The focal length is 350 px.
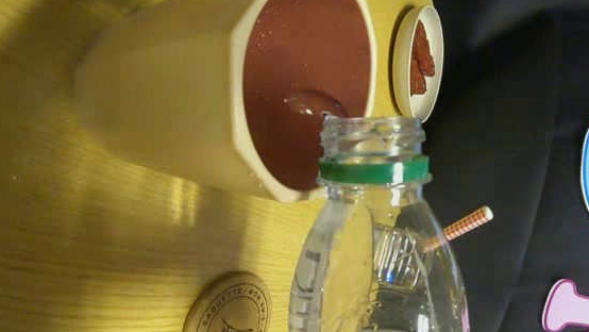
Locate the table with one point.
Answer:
(14, 234)

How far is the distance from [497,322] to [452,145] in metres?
0.405

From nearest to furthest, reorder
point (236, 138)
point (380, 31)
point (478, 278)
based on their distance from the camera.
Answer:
point (236, 138), point (380, 31), point (478, 278)

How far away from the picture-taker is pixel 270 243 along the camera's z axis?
0.280 m

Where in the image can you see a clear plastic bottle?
(377, 310)

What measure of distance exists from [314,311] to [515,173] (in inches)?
24.09

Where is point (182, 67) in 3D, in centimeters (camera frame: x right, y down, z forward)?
(-2.7, -2.6, 7.6)

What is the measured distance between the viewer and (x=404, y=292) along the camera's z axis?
83 millimetres

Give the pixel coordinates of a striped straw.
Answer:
[464,227]

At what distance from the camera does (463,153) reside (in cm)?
61.9

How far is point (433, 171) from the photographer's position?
2.093 feet

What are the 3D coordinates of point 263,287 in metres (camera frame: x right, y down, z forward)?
(-0.030, 0.111, 0.269)

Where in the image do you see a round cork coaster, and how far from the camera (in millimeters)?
[225,325], 229 millimeters

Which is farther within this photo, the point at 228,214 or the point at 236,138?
the point at 228,214

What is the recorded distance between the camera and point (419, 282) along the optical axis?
0.274 feet

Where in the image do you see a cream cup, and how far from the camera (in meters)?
(225, 89), 0.070 meters

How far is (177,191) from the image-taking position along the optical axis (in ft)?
0.664

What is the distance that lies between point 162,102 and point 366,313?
8.3cm

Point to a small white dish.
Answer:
(418, 62)

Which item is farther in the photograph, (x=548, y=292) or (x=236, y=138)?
(x=548, y=292)

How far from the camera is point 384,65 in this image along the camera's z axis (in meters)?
0.440

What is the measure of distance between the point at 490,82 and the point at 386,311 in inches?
28.38

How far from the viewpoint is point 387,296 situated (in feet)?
0.275
